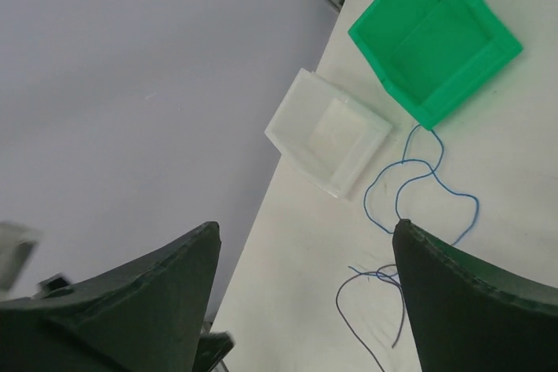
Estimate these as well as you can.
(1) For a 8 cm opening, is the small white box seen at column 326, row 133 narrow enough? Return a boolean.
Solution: False
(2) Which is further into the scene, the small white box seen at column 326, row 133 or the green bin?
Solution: The small white box
